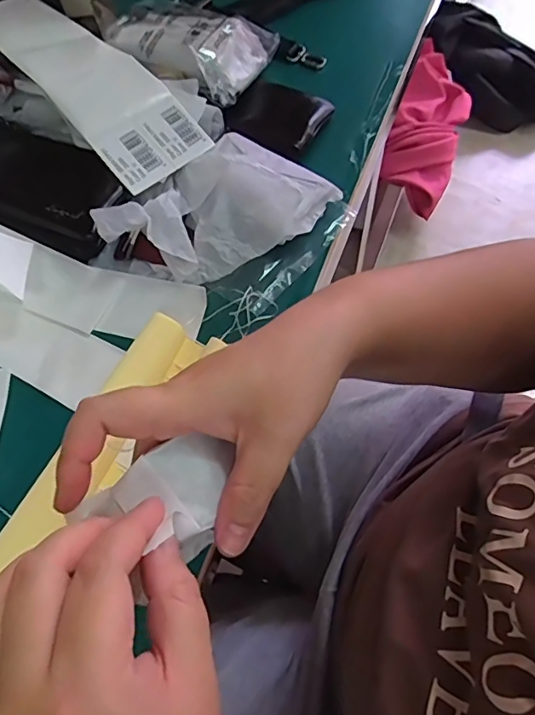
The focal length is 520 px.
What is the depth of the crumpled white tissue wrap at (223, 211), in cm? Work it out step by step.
Opposite edges: (92, 217), (341, 192)
True span: about 22.0 cm
Apparent span = sqrt((341 - 92)^2 + (217 - 192)^2) = 250 px
Depth = focal length * true span / apparent span = 520 * 22.0 / 250 = 45.8 cm
